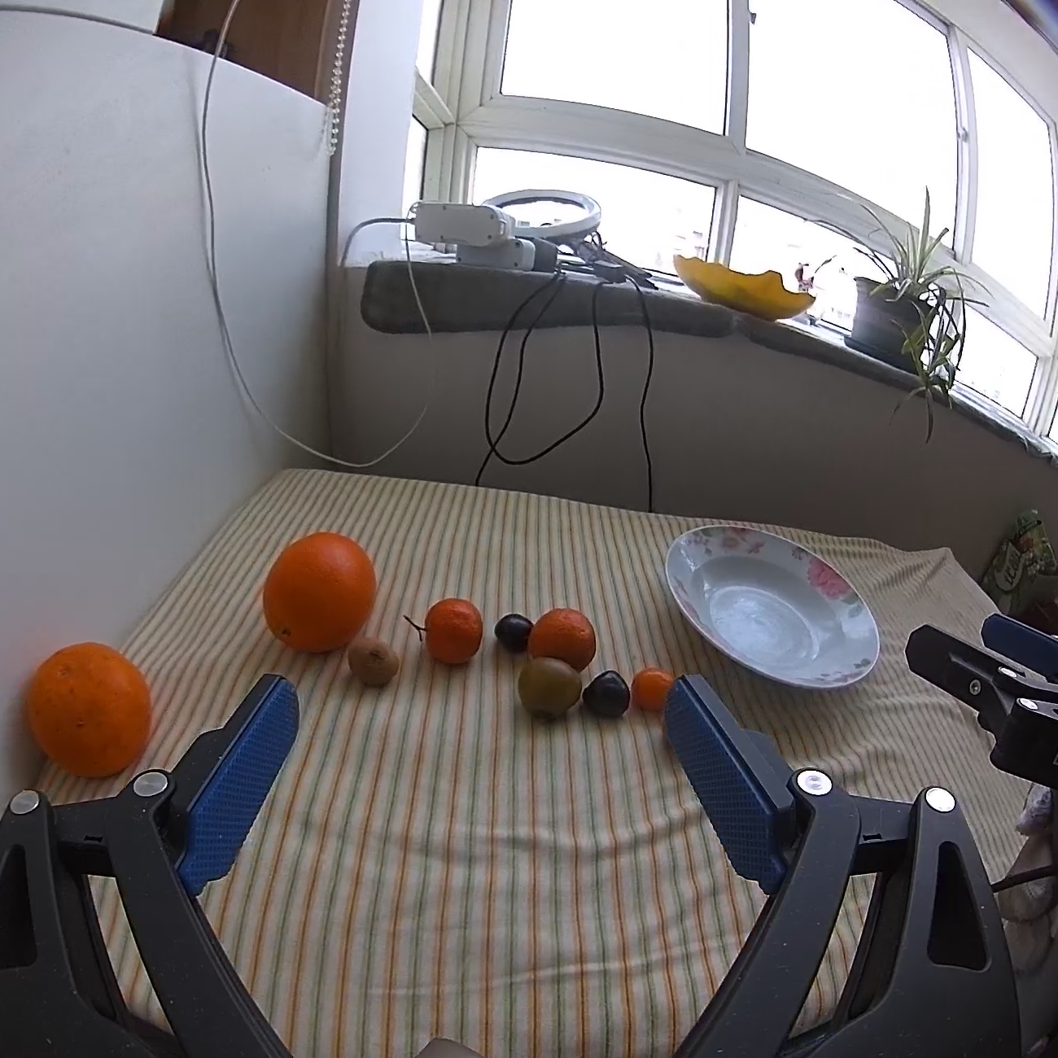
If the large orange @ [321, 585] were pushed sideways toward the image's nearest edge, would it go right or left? left
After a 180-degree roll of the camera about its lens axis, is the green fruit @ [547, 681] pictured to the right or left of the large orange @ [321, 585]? left
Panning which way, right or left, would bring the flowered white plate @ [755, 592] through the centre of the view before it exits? right
